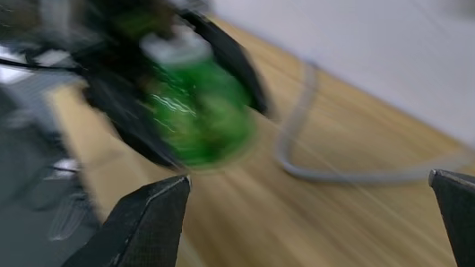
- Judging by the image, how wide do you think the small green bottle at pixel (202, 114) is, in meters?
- About 0.041 meters
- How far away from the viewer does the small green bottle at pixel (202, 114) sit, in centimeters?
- About 15.7 centimeters
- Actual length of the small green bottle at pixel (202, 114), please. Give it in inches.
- About 3.0 inches
